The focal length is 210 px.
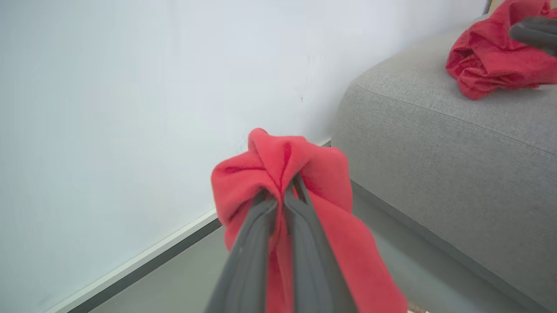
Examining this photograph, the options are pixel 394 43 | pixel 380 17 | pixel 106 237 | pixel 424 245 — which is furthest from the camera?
pixel 394 43

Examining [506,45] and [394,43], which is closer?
[506,45]

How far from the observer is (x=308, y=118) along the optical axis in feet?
1.933

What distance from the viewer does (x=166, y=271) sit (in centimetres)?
48.0

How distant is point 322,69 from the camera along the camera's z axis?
0.532 m

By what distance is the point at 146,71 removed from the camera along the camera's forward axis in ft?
1.028

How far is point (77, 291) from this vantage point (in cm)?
39.9

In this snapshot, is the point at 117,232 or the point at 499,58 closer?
the point at 499,58

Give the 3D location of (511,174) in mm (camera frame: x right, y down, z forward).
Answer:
(309, 13, 266)

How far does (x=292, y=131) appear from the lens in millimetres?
571

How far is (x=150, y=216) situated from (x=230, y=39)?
15.05 inches

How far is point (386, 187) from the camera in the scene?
0.427 metres

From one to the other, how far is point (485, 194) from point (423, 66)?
250 mm

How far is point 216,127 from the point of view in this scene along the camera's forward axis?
43.0 cm

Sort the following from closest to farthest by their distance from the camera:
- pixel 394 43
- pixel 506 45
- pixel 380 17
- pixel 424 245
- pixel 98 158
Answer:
pixel 506 45 → pixel 98 158 → pixel 424 245 → pixel 380 17 → pixel 394 43

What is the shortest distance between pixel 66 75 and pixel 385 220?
67.1 cm

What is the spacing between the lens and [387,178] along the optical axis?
415 millimetres

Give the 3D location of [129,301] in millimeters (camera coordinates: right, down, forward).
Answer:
(-326, 296, 434)

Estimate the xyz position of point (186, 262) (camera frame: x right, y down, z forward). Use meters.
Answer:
(-0.224, 0.233, 0.492)

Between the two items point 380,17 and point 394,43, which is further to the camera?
point 394,43

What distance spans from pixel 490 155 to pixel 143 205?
0.585 m

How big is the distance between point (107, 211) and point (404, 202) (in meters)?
0.560

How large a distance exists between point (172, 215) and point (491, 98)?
0.611 metres
